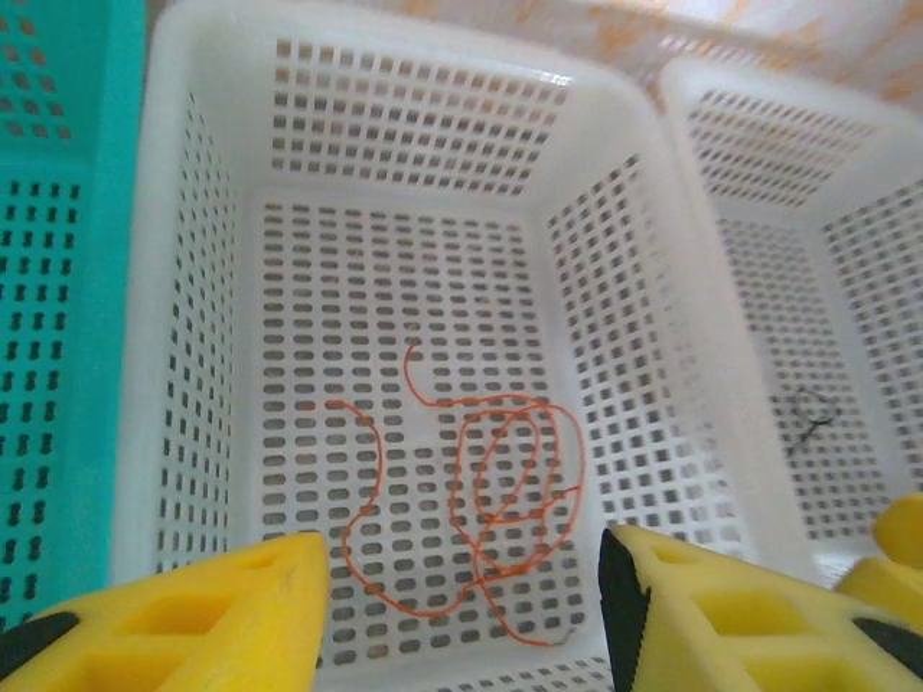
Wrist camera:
1. How long is a straight line from the fingertips to the white basket @ (369, 183)?
(a) 11.8 inches (b) 17.1 inches
a
2. Please state the horizontal and vertical adjustment that aligns the gripper's axis with the teal basket @ (72, 51).
(a) right by 7.0 inches, up by 3.2 inches (b) right by 7.0 inches, down by 3.2 inches (c) left by 7.0 inches, down by 3.2 inches (d) left by 7.0 inches, up by 3.2 inches
d
3. How far in front of the tool tip does the teal basket @ (72, 51) sit along the gripper's pointing direction, ignoring sideways offset?
(a) 8.5 inches (b) 4.2 inches
a
